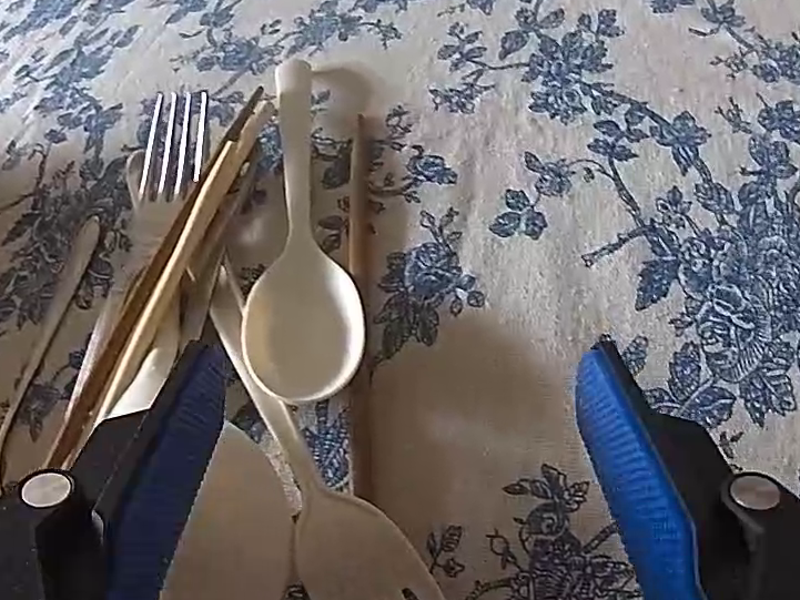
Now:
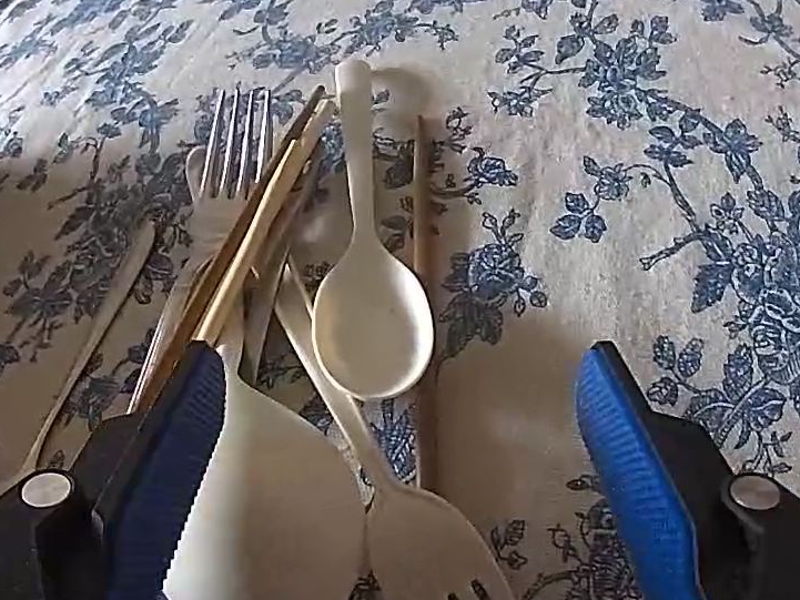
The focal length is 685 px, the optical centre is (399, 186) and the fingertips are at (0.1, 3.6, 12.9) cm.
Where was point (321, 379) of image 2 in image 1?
[251, 384]
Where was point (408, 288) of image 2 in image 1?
[343, 289]
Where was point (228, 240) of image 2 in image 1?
[164, 242]
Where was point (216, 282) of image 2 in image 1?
[151, 285]
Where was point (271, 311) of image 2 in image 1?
[205, 314]
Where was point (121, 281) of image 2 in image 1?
[64, 287]
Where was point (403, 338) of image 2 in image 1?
[336, 340]
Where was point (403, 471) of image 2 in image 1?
[336, 477]
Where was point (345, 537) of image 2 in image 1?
[273, 545]
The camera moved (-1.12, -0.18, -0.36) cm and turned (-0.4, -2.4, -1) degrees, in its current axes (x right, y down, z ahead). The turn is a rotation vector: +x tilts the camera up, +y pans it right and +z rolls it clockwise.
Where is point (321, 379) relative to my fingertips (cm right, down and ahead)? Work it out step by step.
Match in image 1: (251, 384)
Lens distortion: too large to triangulate
Depth ≈ 17.4 cm
Right of the camera ≈ -2.1 cm
Down from the camera ≈ 5.1 cm
Offset = (right, down, depth) − fingertips = (-2.1, 5.1, 17.4) − (0.1, 3.6, 12.9) = (-2.2, 1.5, 4.5) cm
Is that point where the fingertips would close? no
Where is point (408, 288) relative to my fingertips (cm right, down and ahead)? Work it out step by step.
Match in image 1: (343, 289)
Lens distortion: small
Without the rotation = (343, 289) rotated by (0.4, 2.4, 1) degrees = (370, 283)
Parallax in x = 370 − 408 = -38 px
Pixels from centre = 370 − 399 = -29 px
Depth = (focal length × move right − pixels from centre × move ahead) / parallax = (685 × (-1.12) − (-29) × (-0.36)) / (-38) = (-767.2 − 10.44) / (-38) = -777.64 / (-38) = 20.5 cm
Right of the camera = (x − centre x) × depth / focal length = (408 − 399) × 20.5 / 685 = 0.3 cm
Down from the camera = (y − centre y) × depth / focal length = (288 − 186) × 20.5 / 685 = 3.1 cm
Offset = (right, down, depth) − fingertips = (0.3, 3.1, 20.5) − (0.1, 3.6, 12.9) = (0.2, -0.5, 7.6) cm
Is that point where the fingertips would close? no
